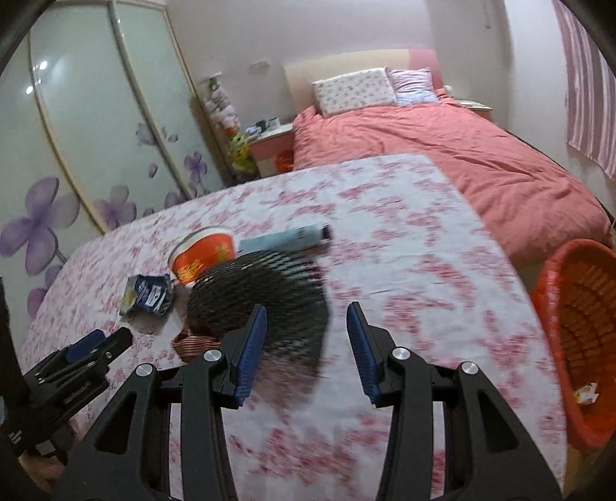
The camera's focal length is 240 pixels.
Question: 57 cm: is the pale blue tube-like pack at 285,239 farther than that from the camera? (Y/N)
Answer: N

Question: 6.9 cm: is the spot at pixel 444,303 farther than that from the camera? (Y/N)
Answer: Y

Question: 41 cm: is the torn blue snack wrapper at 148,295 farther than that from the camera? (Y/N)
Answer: N

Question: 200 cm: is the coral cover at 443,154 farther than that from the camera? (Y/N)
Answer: N

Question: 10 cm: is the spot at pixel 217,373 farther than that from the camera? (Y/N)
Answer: N

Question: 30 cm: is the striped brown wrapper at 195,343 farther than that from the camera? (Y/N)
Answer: N

